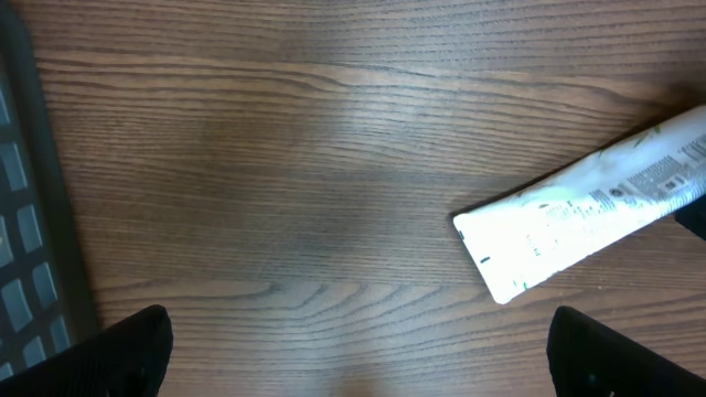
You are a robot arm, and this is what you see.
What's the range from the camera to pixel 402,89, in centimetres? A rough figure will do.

25 centimetres.

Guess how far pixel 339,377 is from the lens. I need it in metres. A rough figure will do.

0.30 metres.

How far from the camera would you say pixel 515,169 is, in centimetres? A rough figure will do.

27 centimetres.

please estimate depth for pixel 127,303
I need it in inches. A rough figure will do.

11 inches.

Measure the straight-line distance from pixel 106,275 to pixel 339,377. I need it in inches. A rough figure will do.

8 inches.

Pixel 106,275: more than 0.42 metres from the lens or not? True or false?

False.

